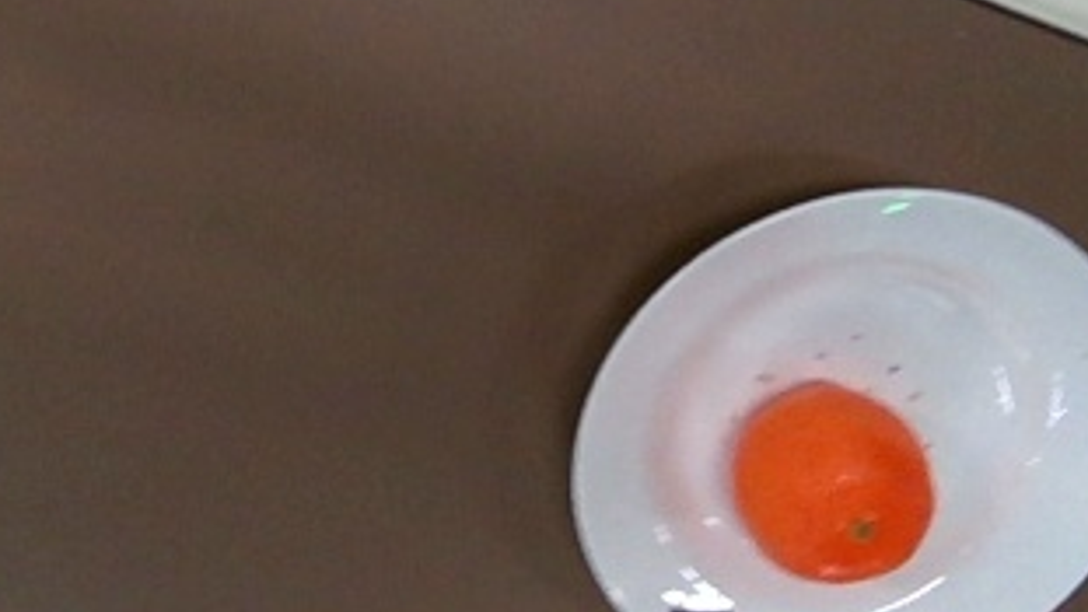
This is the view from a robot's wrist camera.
<question>Estimate the orange's real width, not how big it looks in the image. Give it in cm. Number only.</question>
<answer>7.3</answer>
<question>Tell me the distance between the camera and the plate. Give it in cm. Number only.</question>
<answer>53.4</answer>
<question>How far is the orange from me, looking through this camera, in cm? Number only.</question>
<answer>50.8</answer>
